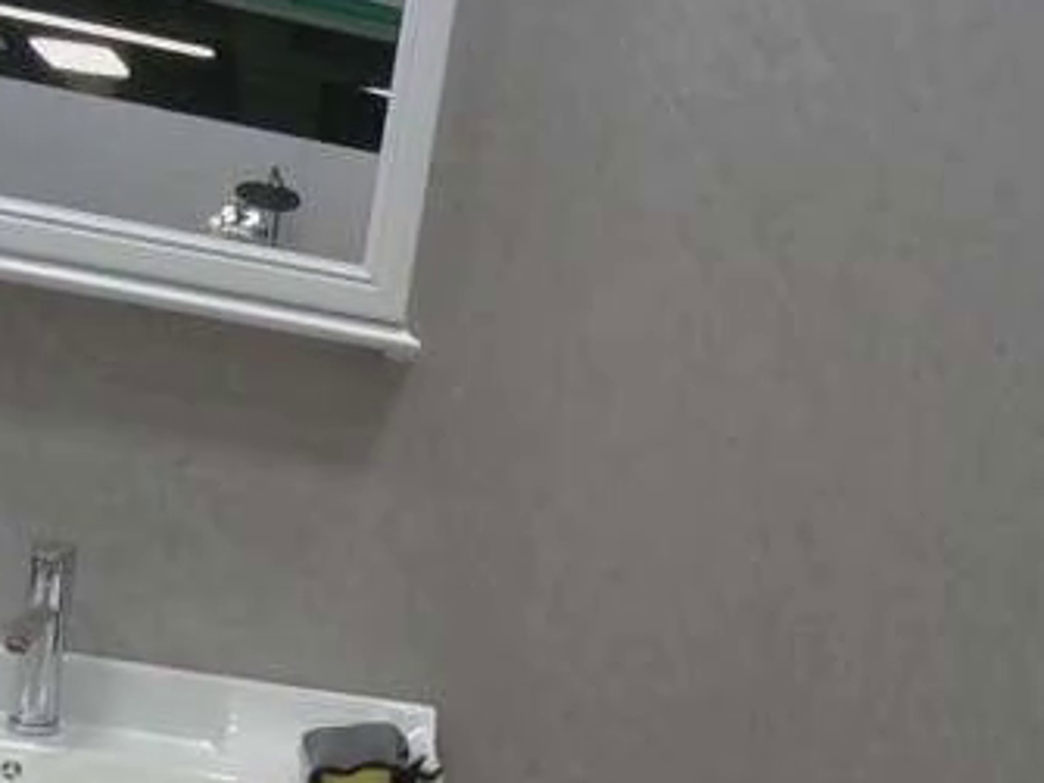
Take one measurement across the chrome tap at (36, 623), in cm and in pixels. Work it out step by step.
Physical size ≈ 19.0 cm
Opposite edges: (25, 734), (45, 545)
Apparent size = √((45 - 25)² + (734 - 545)²) = 190 px
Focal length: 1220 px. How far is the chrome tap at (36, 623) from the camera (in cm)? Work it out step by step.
Distance = focal length · physical size / apparent size = 1220 · 19.0 / 190 = 122.0 cm
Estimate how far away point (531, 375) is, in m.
1.307
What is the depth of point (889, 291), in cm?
135.3
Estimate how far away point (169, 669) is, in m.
1.275
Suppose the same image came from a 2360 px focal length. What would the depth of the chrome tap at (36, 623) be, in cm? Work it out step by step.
Distance = focal length · physical size / apparent size = 2360 · 19.0 / 190 = 236.0 cm
